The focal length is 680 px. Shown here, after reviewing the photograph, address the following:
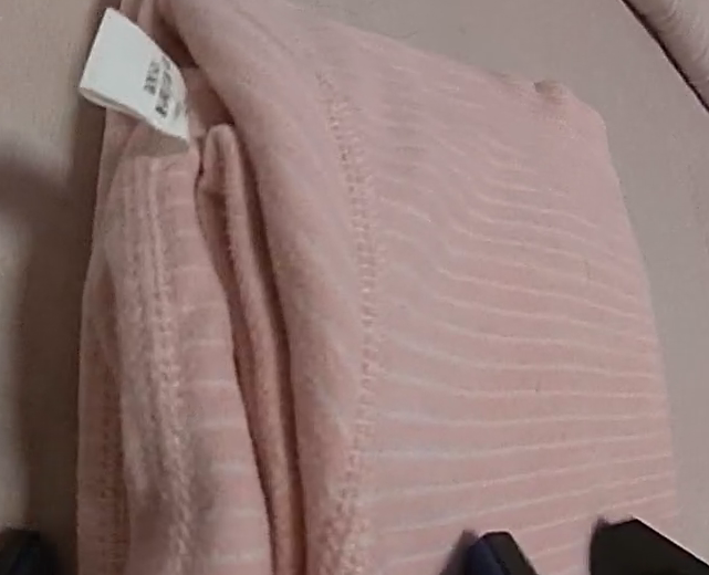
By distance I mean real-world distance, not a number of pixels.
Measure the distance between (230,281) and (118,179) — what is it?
0.03 m

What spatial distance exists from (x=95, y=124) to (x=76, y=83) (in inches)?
0.47

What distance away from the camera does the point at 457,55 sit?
276 millimetres

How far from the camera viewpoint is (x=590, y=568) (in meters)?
0.14

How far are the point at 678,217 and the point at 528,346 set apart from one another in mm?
351

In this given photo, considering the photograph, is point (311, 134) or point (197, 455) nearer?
point (197, 455)

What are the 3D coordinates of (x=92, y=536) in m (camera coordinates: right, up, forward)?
(-0.040, -0.038, 0.093)

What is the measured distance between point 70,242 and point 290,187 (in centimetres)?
5.0

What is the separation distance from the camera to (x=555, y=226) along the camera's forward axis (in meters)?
0.18

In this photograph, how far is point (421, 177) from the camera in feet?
0.46

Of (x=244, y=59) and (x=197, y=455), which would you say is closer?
(x=197, y=455)

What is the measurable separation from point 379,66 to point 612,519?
0.401 feet

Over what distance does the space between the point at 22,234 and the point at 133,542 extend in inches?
2.64

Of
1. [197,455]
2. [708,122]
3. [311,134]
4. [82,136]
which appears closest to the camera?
[197,455]

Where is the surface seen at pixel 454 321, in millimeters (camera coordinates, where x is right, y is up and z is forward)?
(20, -6, 132)

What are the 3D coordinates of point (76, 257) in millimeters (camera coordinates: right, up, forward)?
(-54, 7, 126)

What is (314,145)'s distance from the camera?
11.7 cm

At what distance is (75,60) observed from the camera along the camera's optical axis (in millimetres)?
143

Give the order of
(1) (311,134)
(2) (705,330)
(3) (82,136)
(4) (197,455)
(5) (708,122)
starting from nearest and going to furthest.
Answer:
(4) (197,455) < (1) (311,134) < (3) (82,136) < (2) (705,330) < (5) (708,122)

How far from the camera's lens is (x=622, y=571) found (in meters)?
0.14

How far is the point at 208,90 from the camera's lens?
117 mm

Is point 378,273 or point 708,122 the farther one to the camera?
point 708,122

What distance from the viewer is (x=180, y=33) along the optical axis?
0.409ft
